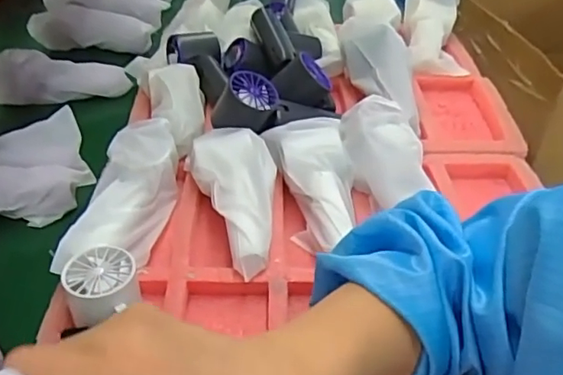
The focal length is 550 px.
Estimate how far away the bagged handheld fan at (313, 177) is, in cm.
51.9
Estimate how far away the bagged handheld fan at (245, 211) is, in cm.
50.6
